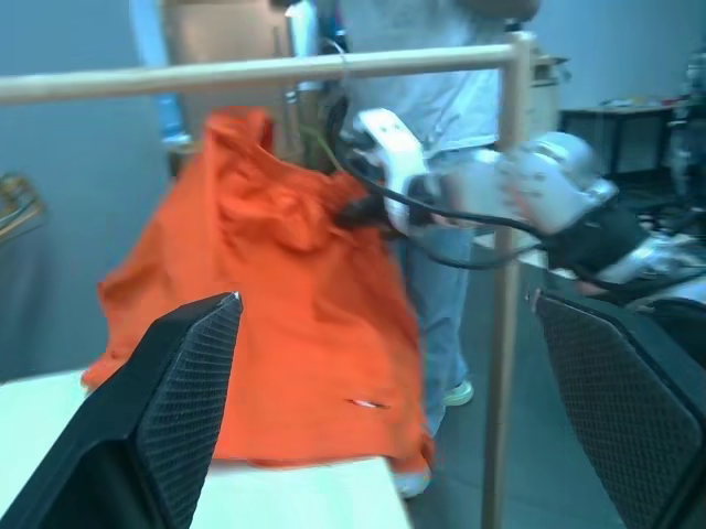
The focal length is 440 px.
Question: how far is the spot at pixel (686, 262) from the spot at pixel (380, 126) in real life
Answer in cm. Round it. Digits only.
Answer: 25

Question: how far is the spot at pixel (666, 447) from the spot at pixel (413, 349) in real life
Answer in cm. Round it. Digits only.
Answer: 36

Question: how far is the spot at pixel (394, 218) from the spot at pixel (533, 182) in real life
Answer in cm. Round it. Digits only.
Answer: 12

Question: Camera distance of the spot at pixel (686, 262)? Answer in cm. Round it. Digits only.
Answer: 28

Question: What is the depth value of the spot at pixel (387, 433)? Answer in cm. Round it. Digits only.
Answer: 33

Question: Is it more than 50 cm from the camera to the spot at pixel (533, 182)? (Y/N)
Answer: N

